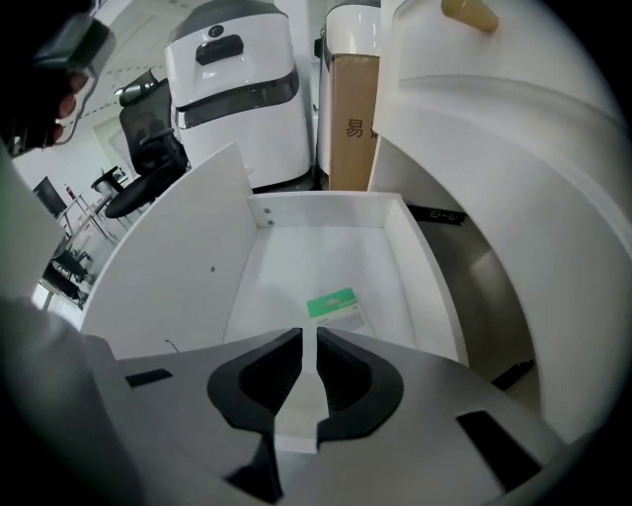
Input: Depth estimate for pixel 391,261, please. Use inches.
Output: about 10.4 inches
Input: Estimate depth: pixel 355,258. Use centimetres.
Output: about 27.0 centimetres
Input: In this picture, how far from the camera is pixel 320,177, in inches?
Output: about 29.0 inches
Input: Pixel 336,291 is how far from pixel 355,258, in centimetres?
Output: about 7.4 centimetres
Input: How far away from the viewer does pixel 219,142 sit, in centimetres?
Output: about 44.8 centimetres
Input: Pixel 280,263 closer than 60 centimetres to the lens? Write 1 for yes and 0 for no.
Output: 1
